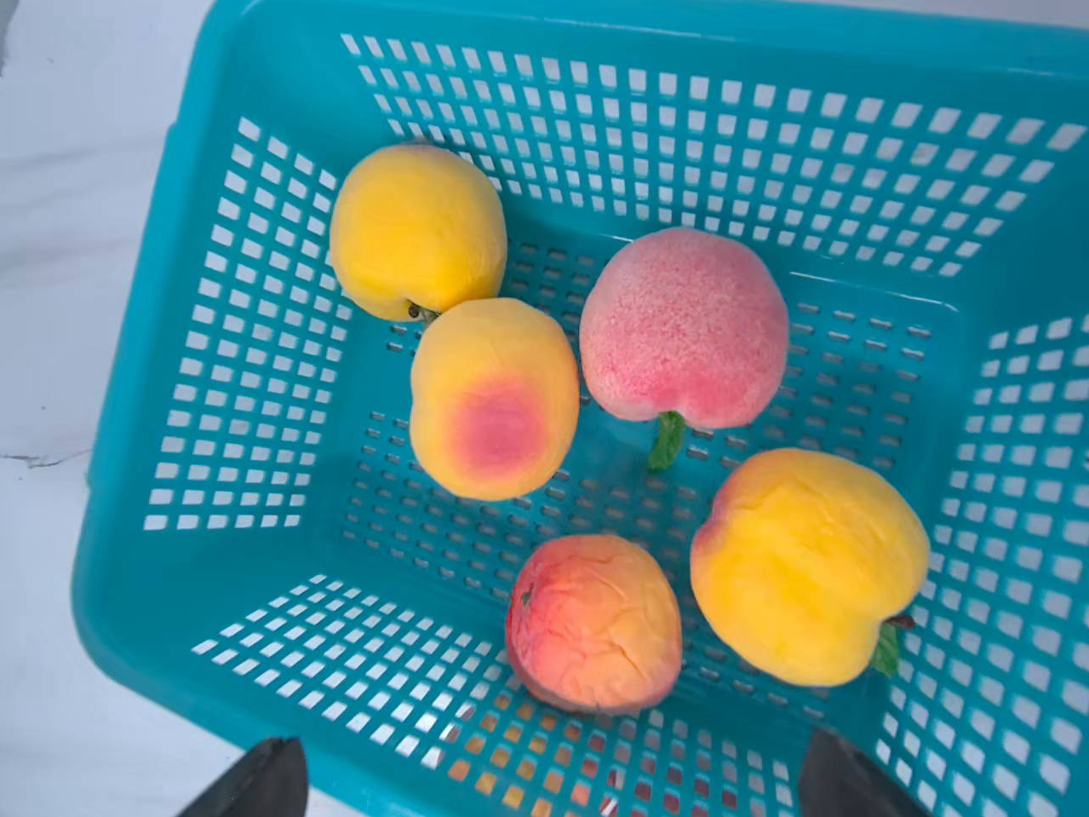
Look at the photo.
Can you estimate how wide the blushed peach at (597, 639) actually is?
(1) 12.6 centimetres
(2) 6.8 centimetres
(2)
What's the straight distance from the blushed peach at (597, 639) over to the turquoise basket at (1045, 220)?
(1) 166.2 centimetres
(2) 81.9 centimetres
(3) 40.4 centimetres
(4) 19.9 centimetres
(4)
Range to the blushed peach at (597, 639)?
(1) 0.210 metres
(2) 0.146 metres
(1)
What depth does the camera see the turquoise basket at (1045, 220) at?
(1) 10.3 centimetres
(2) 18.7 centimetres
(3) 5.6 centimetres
(2)
